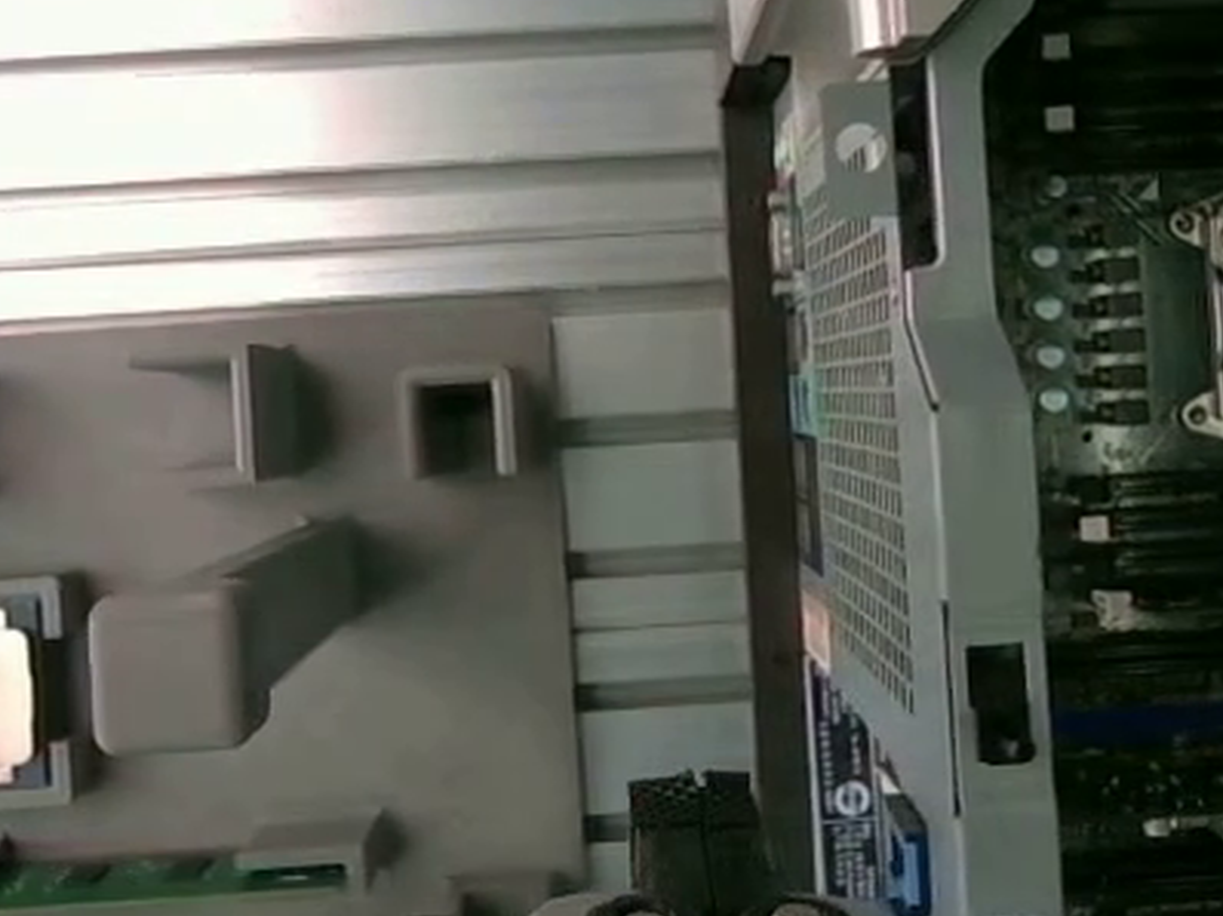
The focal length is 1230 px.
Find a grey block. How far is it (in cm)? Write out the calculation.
Position in the image: (192, 653)
Endpoints: (201, 574), (258, 727)
Size in pixels = √((258 - 201)² + (727 - 574)²) = 163 px
True size ≈ 3.0 cm
Depth = focal length · true size / size in pixels = 1230 · 3.0 / 163 = 22.6 cm
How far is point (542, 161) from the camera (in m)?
0.372
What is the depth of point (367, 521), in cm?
36.2
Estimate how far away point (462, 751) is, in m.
0.361
